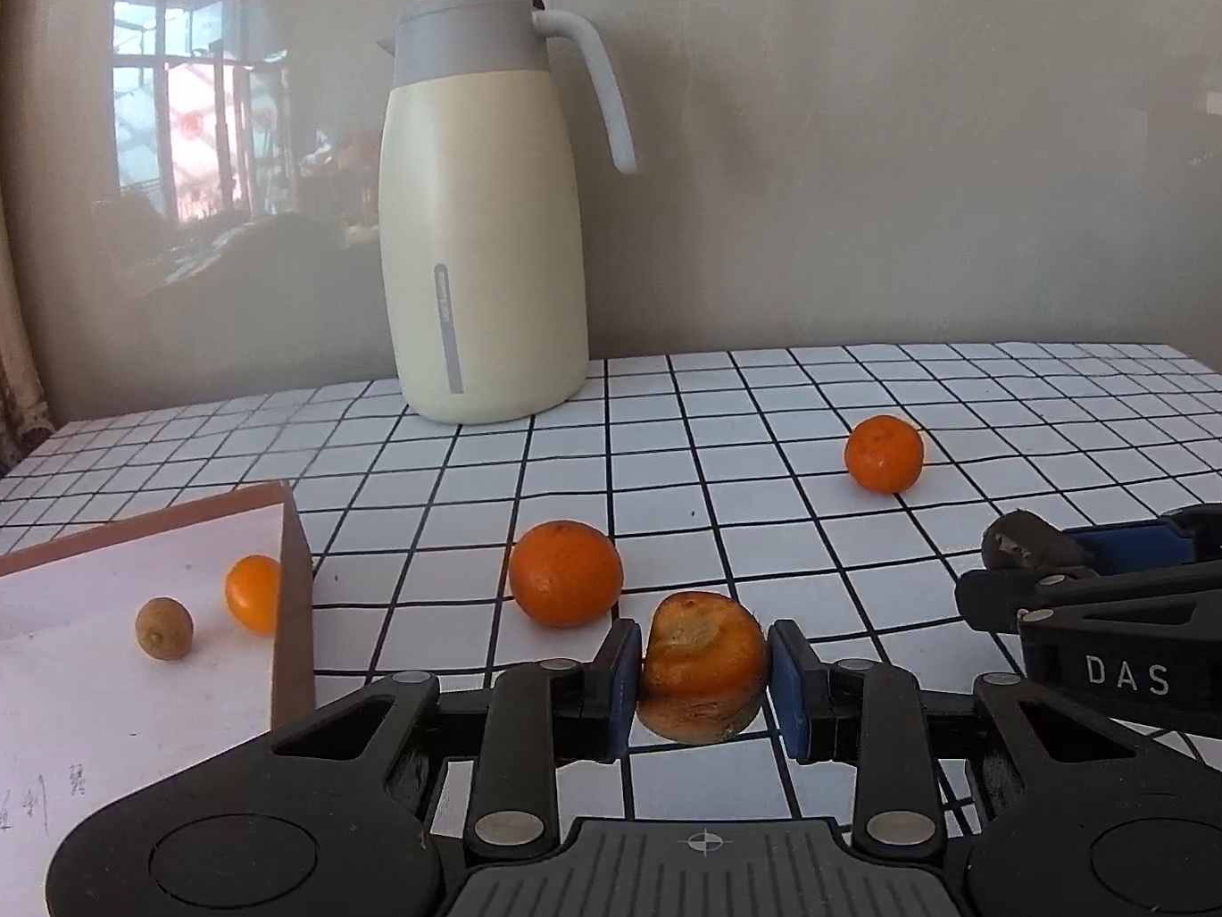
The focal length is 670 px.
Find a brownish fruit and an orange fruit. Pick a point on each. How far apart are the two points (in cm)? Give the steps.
Brownish fruit: at (162, 621), depth ≈ 19.7 cm
Orange fruit: at (564, 569), depth ≈ 23.3 cm
Offset across the image ≈ 16.9 cm
Depth offset = 23.3 − 19.7 = 3.6 cm
Total distance = √(offset across the image² + depth offset²) = √(16.9² + 3.6²) = 17.3 cm
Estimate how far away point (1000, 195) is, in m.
0.513
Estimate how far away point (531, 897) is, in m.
0.050
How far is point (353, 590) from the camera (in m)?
0.261
